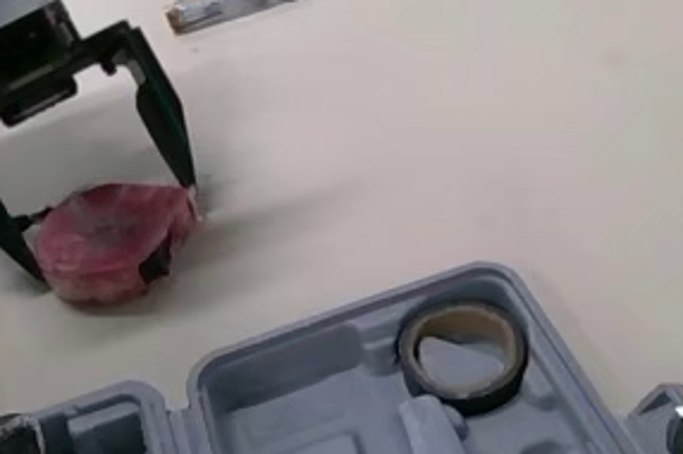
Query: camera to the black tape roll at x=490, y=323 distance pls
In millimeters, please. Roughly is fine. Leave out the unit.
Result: 322
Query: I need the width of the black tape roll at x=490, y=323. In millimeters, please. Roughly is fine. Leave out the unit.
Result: 44
